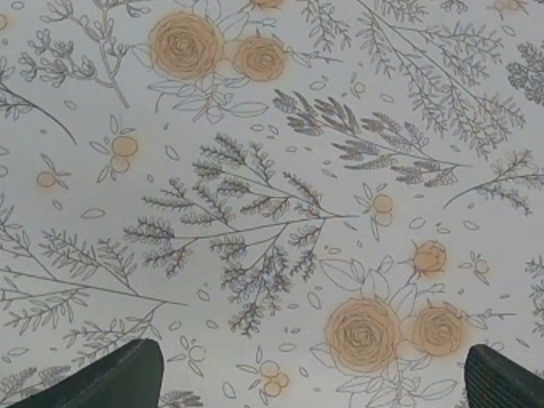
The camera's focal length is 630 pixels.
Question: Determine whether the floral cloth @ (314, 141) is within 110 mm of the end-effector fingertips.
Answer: nope

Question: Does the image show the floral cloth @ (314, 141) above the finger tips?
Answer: yep

